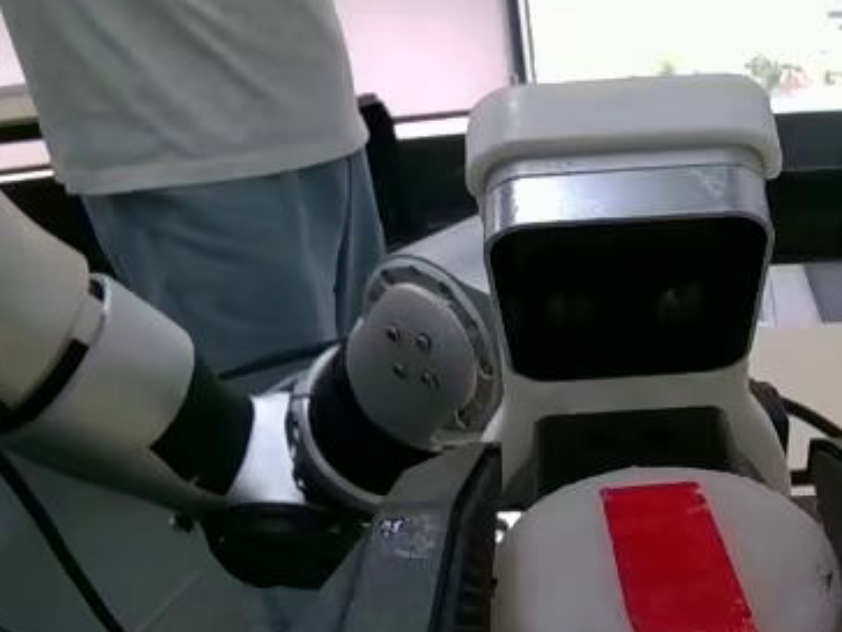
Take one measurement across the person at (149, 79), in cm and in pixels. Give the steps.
Real span ≈ 32.8 cm
Opposite edges: (40, 113), (339, 23)
Span in the image = √((339 - 40)² + (113 - 23)²) = 312 px
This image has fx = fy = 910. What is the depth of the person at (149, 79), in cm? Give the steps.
Depth = focal length × real span / span in the image = 910 × 32.8 / 312 = 95.7 cm
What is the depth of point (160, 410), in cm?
32.0
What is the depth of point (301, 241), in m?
0.975
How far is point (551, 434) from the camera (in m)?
0.158
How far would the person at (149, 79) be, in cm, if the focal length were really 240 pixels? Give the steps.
Depth = focal length × real span / span in the image = 240 × 32.8 / 312 = 25.2 cm
